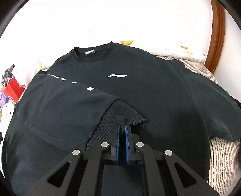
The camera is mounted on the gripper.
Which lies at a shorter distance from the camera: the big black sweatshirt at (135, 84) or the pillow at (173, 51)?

The big black sweatshirt is nearer.

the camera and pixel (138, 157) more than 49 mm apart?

Yes

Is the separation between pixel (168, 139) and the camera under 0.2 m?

Yes

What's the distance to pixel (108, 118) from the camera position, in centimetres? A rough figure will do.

That's 13 cm.

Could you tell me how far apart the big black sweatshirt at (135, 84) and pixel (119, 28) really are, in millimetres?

Close to 293 mm.

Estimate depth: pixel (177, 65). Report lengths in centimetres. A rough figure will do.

Close to 21 cm.

